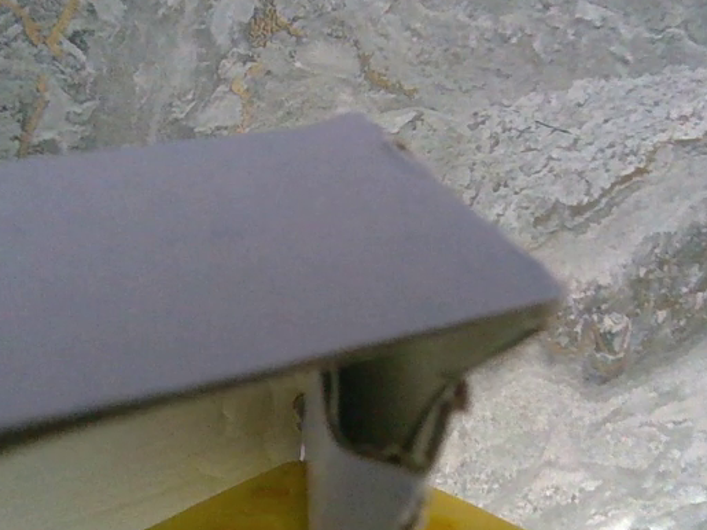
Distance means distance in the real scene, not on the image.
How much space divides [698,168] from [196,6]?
0.170 m

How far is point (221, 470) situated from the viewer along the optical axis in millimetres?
129

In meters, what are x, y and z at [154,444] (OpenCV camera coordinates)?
(-0.047, 0.042, 0.121)

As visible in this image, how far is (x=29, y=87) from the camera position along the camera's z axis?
101mm

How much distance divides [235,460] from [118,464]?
0.027m

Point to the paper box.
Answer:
(184,261)

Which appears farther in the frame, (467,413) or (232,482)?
(467,413)

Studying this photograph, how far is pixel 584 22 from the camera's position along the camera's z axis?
15.8 cm

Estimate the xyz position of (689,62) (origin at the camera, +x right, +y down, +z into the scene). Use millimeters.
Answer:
(108, -65, 180)

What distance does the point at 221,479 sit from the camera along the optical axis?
0.130m

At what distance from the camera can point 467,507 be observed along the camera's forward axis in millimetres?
74

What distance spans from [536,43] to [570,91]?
18 mm

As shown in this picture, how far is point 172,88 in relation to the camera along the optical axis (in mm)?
112

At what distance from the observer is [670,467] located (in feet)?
0.689

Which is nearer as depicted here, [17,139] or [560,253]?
[17,139]

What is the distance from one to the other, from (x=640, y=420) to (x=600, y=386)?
0.028 metres

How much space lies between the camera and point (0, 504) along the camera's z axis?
0.365 feet

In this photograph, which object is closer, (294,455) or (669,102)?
(294,455)
